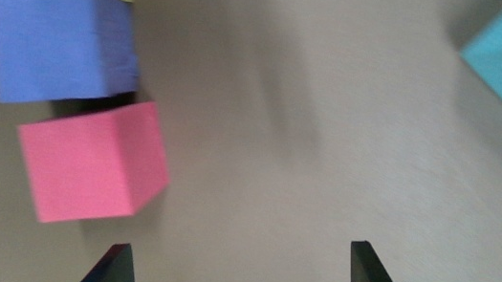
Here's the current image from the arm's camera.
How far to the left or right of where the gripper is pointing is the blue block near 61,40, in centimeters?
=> 10.1 to the left
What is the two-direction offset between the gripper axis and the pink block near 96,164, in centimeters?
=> 8.2 to the left, 2.7 up
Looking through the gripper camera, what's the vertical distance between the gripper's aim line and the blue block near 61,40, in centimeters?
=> 9.5 up
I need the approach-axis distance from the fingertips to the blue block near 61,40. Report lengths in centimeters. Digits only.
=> 4.9
